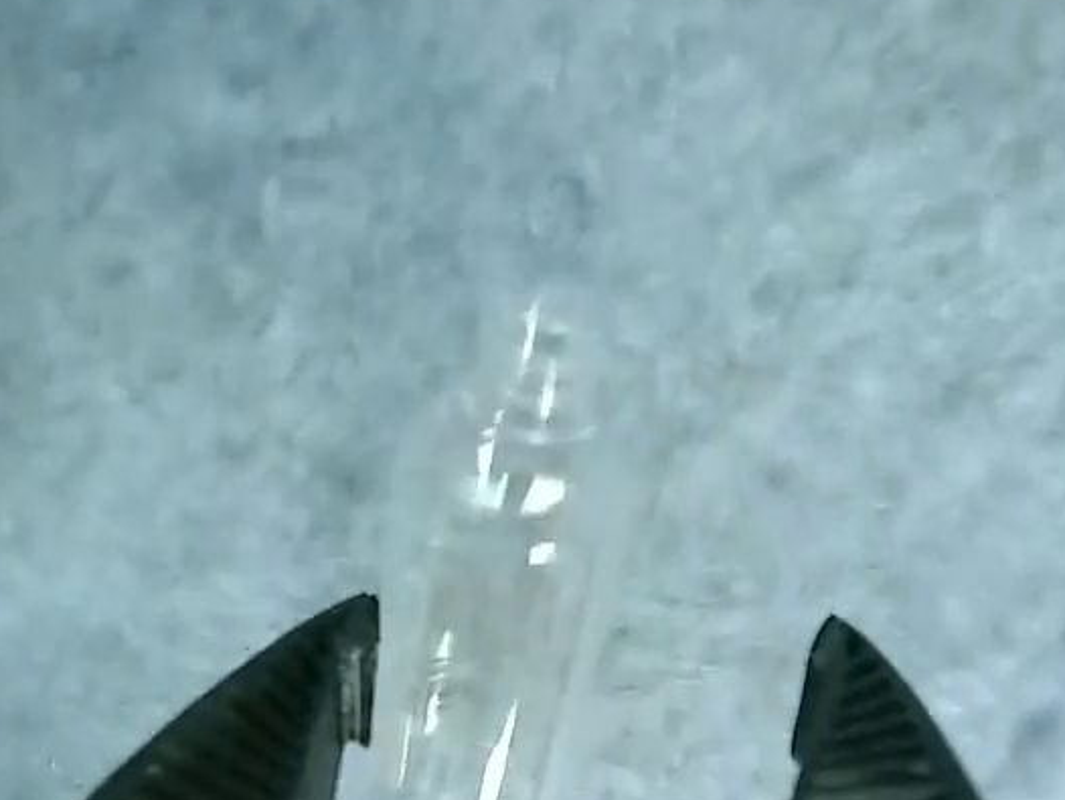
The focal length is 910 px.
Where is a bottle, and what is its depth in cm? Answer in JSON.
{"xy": [505, 525], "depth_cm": 17.7}
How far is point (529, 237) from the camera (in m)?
0.150
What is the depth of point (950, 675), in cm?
19.0
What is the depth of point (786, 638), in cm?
18.8
